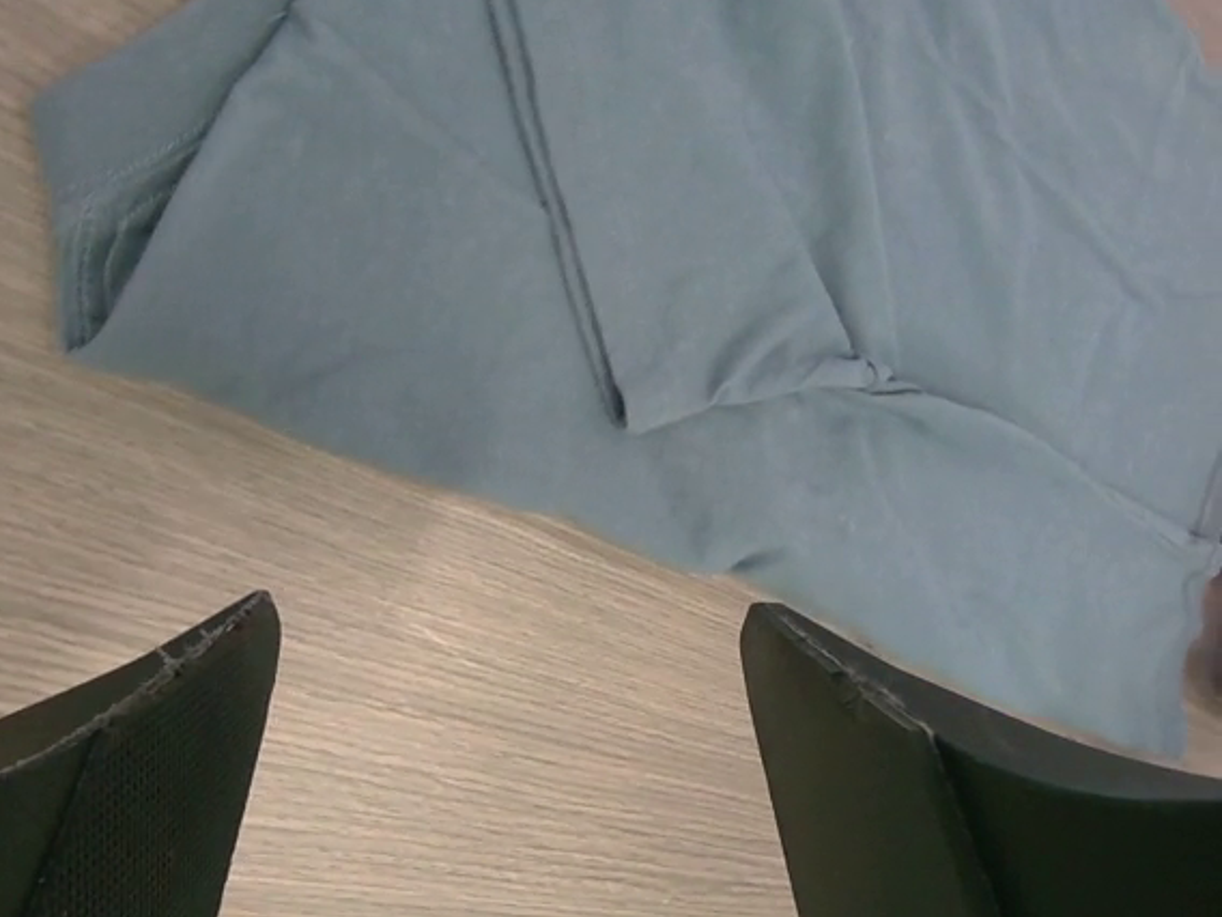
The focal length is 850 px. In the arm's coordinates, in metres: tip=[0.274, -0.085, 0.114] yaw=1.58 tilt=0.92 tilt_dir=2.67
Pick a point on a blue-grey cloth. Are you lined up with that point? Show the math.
Blue-grey cloth: pixel (818, 295)
Going straight down, the gripper lands at: (330, 550)
Gap right in the image ≈ 0.182 m
Gap up in the image ≈ 0.082 m
Image right, in the arm's axes = (cos(yaw), sin(yaw)) = (cos(1.58), sin(1.58)) = (-0.009, 1.000)
Image up, in the arm's axes = (-sin(yaw), cos(yaw)) = (-1.000, -0.009)
Move = gap right × image right + gap up × image up = 0.182 × (-0.009, 1.000) + 0.082 × (-1.000, -0.009) = (-0.084, 0.181) m
Target = tip + move = (0.274, -0.085) + (-0.084, 0.181) = (0.190, 0.096) m
Distance to move = √((-0.084)² + 0.181²) = 0.200 m
Lined up (within 0.02 m)? 0.200 ≥ 0.02, so no
